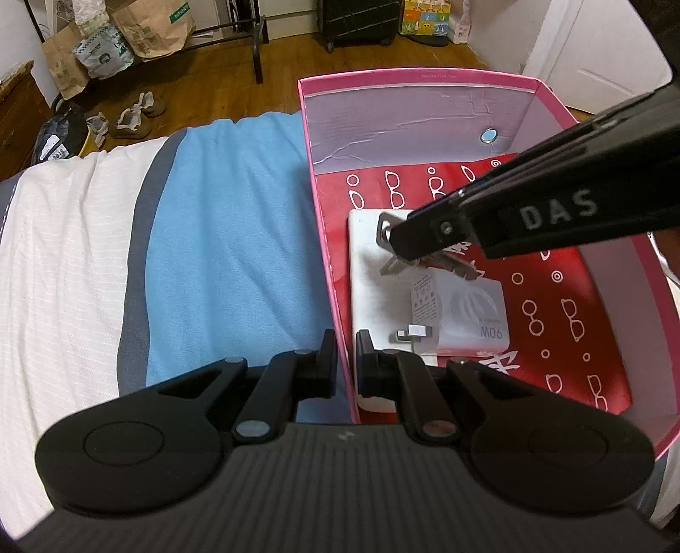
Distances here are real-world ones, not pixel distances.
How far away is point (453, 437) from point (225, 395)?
0.057 metres

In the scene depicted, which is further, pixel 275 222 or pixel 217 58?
pixel 217 58

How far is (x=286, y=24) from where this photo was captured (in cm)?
115.2

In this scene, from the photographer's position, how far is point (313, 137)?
0.764 feet

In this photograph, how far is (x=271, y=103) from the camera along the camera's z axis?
98.3 centimetres

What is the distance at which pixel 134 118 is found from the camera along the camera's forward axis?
860 millimetres

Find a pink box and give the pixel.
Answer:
[327, 264]

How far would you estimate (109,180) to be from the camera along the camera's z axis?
0.283 meters

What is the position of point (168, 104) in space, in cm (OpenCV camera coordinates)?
(-67.7, -61.9, 98.5)

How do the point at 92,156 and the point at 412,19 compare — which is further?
the point at 412,19

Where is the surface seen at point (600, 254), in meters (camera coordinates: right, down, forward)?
(0.202, -0.008, 0.190)

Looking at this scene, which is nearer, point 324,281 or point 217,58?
point 324,281

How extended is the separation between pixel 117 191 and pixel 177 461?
33.3 cm

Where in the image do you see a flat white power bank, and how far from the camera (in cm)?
(374,277), 21.1 cm

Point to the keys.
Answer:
(395, 264)

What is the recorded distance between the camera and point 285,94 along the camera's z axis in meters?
1.005

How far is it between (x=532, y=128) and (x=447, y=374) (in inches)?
9.82

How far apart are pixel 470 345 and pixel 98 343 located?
0.281m

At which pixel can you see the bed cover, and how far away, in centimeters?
[212,255], 24.2 centimeters

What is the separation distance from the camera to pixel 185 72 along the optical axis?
3.578ft

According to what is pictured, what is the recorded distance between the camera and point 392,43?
1.222 meters
